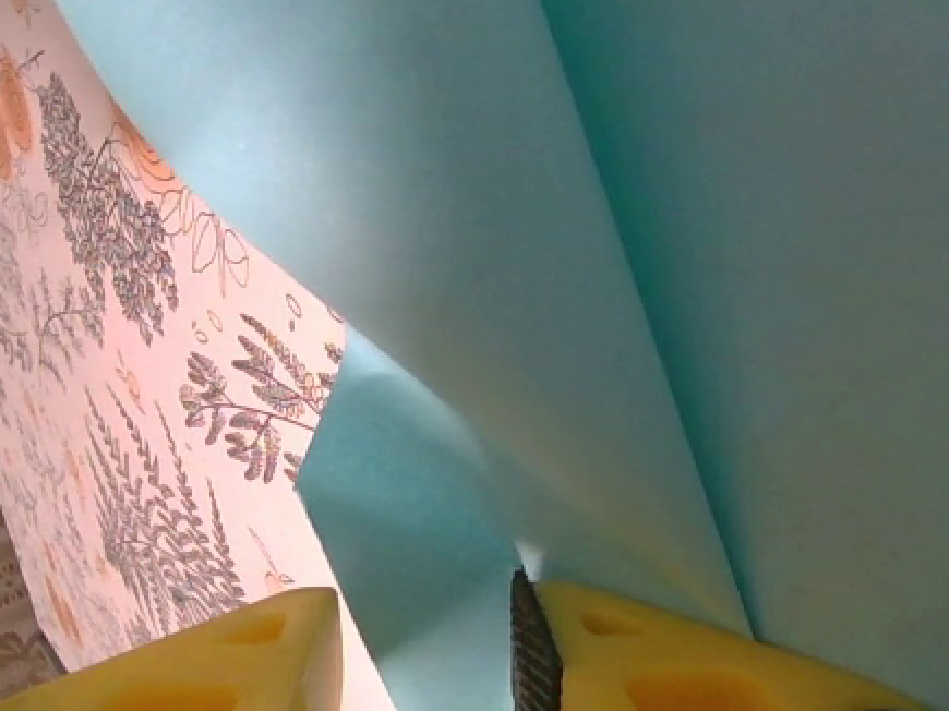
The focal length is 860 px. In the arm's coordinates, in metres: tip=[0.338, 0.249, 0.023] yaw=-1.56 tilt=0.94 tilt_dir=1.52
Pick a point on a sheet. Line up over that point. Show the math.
Sheet: at (769, 103)
Going straight down, the gripper lands at: (476, 599)
Offset right in the image ≈ 0.025 m
Offset up in the image ≈ 0.058 m
Image right, in the arm's axes = (cos(yaw), sin(yaw)) = (cos(-1.56), sin(-1.56)) = (0.011, -1.000)
Image up, in the arm's axes = (-sin(yaw), cos(yaw)) = (1.000, 0.011)
Move = offset right × image right + offset up × image up = 0.025 × (0.011, -1.000) + 0.058 × (1.000, 0.011) = (0.058, -0.024) m
New position = tip + move = (0.338, 0.249) + (0.058, -0.024) = (0.396, 0.225) m
Distance to move = √(0.058² + (-0.024)²) = 0.063 m
Lined up already (within 0.02 m)? 0.063 ≥ 0.02, so no
